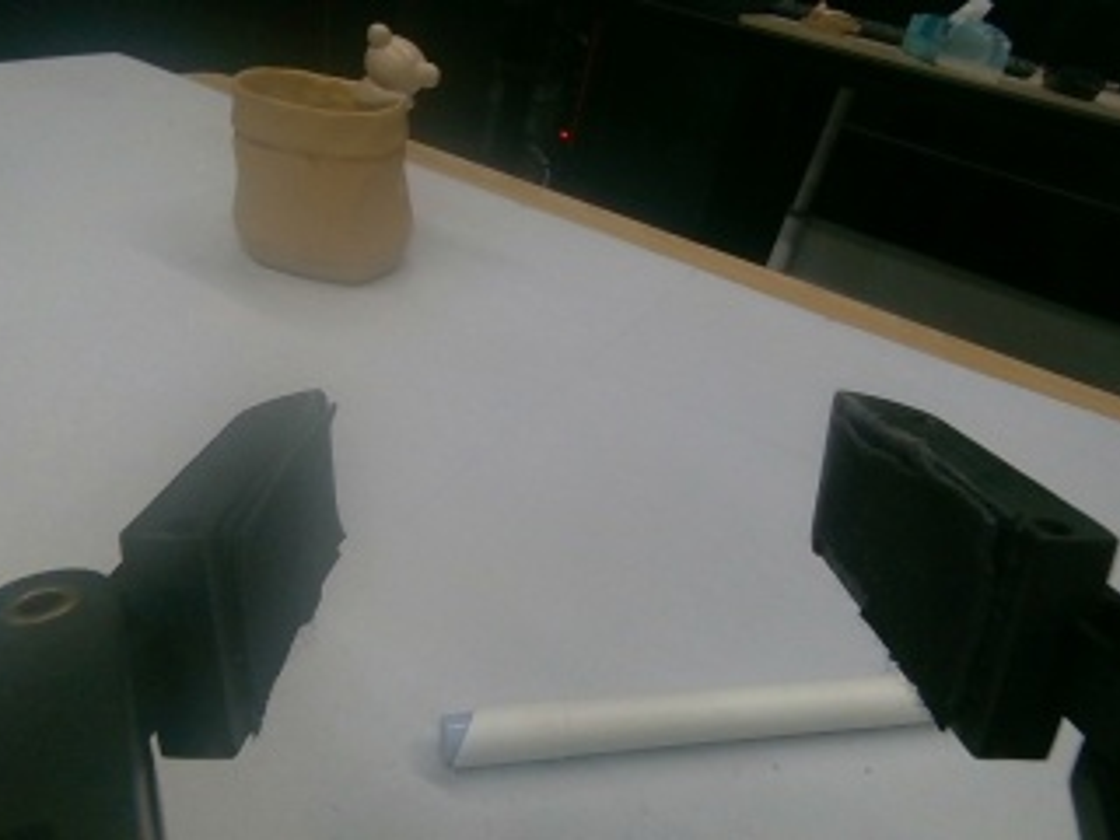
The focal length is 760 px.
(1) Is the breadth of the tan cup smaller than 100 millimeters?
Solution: Yep
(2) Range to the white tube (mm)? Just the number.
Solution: 172
